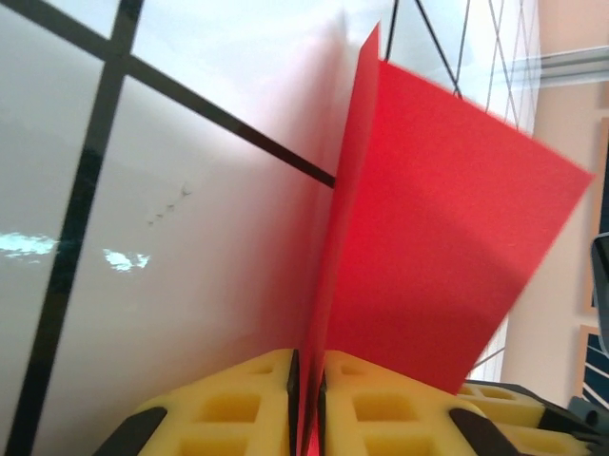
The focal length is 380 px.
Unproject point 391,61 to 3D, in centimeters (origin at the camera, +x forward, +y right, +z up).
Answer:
(15.5, 3.7, 7.0)

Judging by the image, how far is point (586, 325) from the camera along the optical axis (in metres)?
0.592

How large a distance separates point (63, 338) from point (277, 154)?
0.065m

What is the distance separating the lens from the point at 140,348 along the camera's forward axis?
7.4cm

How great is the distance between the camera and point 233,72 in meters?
0.087

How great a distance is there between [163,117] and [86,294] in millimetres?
36

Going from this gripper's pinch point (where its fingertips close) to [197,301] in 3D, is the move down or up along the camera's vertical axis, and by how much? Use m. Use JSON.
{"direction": "up", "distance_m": 0.018}

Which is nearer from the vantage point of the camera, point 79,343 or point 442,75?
point 79,343

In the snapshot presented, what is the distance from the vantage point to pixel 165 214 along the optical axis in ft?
0.250

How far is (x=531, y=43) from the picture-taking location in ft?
1.701

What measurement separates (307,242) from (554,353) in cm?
66.3

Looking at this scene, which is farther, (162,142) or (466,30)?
(466,30)

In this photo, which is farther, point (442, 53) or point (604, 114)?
point (604, 114)

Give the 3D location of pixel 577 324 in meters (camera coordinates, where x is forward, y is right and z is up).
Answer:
(0.597, 0.440, -0.151)

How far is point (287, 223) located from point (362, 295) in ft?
0.098

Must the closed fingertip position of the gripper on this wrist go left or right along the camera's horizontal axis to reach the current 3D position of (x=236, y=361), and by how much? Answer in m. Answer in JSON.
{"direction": "left", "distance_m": 0.019}

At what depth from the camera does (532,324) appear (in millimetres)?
626

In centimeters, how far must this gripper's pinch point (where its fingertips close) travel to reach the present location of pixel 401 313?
3.4

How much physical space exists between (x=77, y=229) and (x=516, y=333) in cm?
72.0

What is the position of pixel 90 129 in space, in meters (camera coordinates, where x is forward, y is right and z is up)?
(0.063, -0.036, 0.017)

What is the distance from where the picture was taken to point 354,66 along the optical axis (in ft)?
0.431

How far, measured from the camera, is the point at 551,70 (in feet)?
2.194

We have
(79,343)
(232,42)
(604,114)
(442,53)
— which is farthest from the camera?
(604,114)

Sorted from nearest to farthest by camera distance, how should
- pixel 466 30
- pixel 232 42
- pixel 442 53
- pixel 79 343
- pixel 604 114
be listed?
pixel 79 343, pixel 232 42, pixel 442 53, pixel 466 30, pixel 604 114

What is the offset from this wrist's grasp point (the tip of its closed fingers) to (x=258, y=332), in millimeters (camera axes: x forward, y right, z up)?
(10, -14, 6)

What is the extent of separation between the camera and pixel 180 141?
77 millimetres
